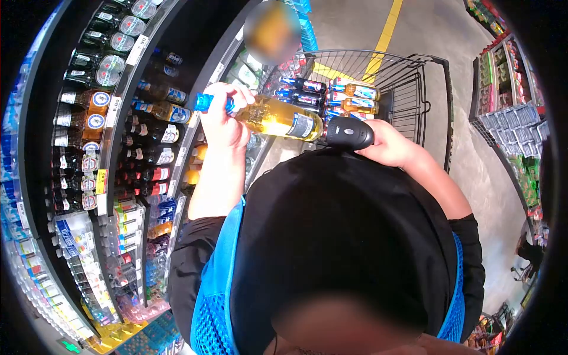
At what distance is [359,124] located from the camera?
11.50 inches

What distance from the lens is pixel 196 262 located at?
8.50 inches

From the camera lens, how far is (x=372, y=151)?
0.302 metres

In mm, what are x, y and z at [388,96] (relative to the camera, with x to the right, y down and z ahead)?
(537, -412, 683)

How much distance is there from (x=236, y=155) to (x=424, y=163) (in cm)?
35.7

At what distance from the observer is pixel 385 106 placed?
0.708m

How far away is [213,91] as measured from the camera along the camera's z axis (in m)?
0.233

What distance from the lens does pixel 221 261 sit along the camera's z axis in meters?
0.209

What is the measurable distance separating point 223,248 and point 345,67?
6.443 feet

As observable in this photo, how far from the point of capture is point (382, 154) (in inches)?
11.31

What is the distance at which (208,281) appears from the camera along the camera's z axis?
0.188 meters

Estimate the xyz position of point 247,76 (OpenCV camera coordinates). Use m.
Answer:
(-0.154, -0.556, 0.836)

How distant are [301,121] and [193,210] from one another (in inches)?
11.50

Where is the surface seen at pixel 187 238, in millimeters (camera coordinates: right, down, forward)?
(-154, 98, 275)

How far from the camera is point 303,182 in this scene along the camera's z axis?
0.954 ft
